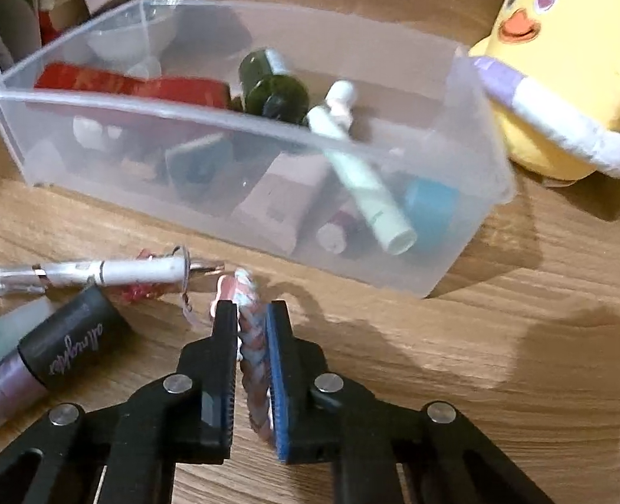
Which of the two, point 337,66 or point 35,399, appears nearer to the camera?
point 35,399

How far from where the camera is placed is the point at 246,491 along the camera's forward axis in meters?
0.110

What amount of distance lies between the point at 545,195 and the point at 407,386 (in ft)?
0.634

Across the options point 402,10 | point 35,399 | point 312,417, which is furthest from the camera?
point 402,10

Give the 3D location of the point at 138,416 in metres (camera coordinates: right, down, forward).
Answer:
(-0.033, 0.034, 0.063)

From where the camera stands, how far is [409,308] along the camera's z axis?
168 mm

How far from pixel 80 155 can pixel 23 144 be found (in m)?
0.051

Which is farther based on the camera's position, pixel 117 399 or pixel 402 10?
pixel 402 10

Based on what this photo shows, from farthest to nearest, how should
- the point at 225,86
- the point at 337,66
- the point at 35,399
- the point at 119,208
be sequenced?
the point at 337,66
the point at 225,86
the point at 119,208
the point at 35,399

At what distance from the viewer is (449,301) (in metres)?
0.171

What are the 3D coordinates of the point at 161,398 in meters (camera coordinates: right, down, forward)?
(-0.030, 0.032, 0.069)

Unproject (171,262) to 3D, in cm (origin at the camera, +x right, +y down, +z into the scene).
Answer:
(-5.7, 0.5, 14.4)

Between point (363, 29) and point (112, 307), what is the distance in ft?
0.741

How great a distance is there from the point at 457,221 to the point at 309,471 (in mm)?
106

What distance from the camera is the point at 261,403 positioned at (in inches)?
4.50

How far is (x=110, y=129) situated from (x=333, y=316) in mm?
128

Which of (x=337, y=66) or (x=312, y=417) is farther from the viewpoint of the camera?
(x=337, y=66)

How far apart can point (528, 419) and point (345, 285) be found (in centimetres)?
11.4

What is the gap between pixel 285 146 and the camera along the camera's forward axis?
121 mm

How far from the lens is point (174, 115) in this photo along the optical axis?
118 millimetres

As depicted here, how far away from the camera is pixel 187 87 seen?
0.200 metres

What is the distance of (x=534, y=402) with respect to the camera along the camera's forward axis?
14.0 centimetres

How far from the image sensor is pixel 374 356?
15.1 cm
